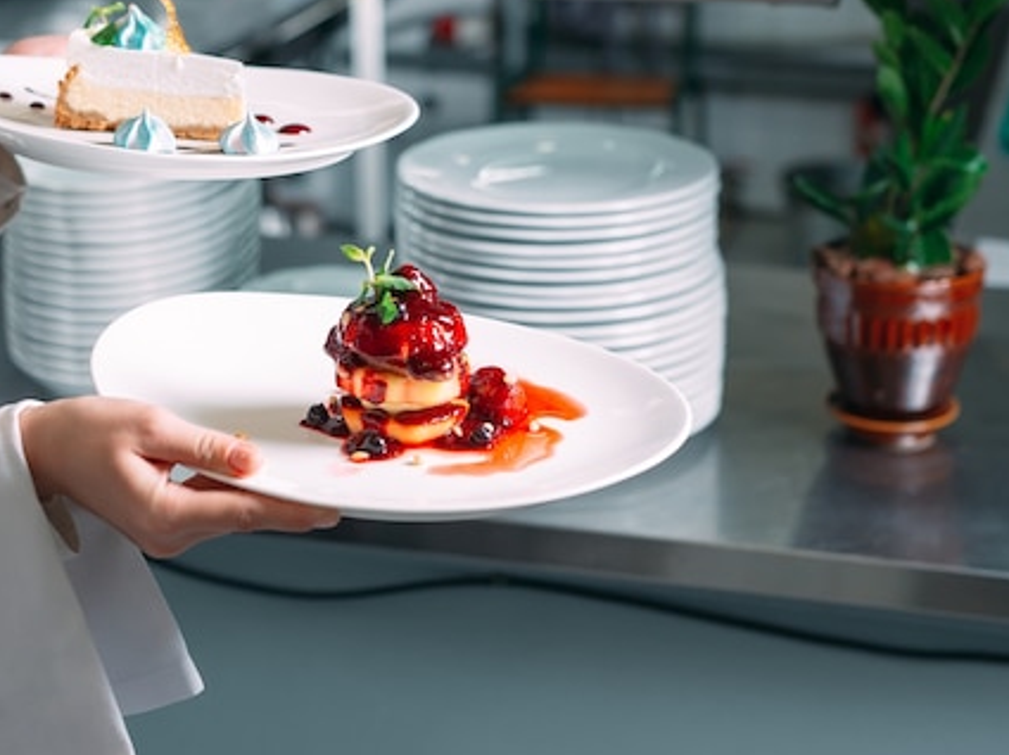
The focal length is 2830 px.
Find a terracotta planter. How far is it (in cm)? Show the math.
Position in the image: (896, 343)
Edges: (891, 269), (903, 445)
Apparent size = √((903 − 891)² + (445 − 269)²) = 176 px
Actual size ≈ 11.7 cm
Depth = focal length × actual size / apparent size = 2830 × 11.7 / 176 = 188.1 cm
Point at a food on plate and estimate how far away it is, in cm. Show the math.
Position in the image: (419, 376)
Edges: (333, 326), (544, 449)
Apparent size = √((544 − 333)² + (449 − 326)²) = 244 px
Actual size ≈ 13.1 cm
Depth = focal length × actual size / apparent size = 2830 × 13.1 / 244 = 151.9 cm
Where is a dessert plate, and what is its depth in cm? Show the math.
Position in the image: (295, 373)
Edges: (91, 359), (675, 449)
Apparent size = √((675 − 91)² + (449 − 359)²) = 591 px
Actual size ≈ 32.7 cm
Depth = focal length × actual size / apparent size = 2830 × 32.7 / 591 = 156.6 cm
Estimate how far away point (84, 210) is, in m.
2.021
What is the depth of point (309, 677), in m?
2.040
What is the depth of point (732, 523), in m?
1.819
